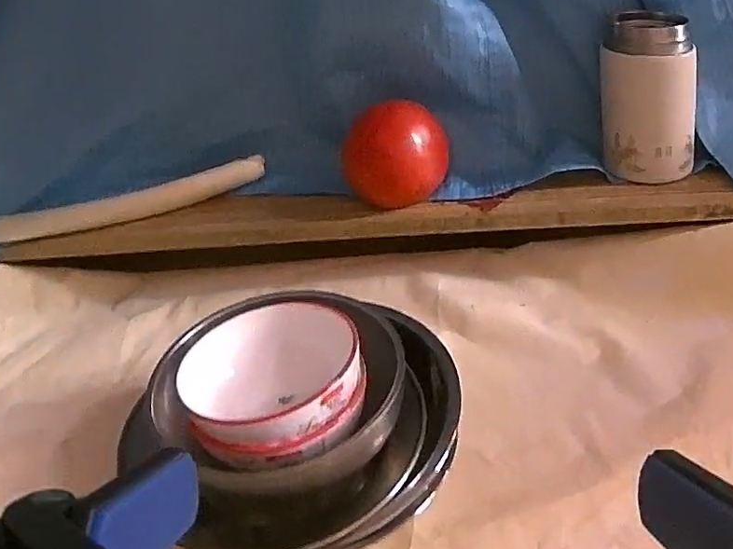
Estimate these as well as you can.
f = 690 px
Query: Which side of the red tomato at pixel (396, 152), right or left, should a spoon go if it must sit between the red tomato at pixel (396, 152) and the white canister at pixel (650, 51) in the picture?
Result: Right.
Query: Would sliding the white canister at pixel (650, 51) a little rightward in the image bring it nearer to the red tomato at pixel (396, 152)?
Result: No.
